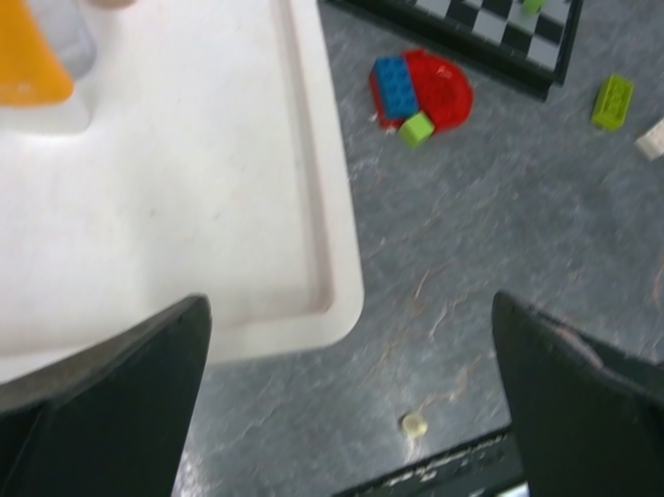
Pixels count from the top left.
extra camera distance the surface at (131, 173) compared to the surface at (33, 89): 4 cm
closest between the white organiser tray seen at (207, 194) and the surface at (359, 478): the white organiser tray seen at (207, 194)
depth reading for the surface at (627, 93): 58 cm
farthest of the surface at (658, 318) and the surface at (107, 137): the surface at (658, 318)
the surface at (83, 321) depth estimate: 22 cm
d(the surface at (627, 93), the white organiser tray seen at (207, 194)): 58 cm
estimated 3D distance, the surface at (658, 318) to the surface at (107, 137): 58 cm
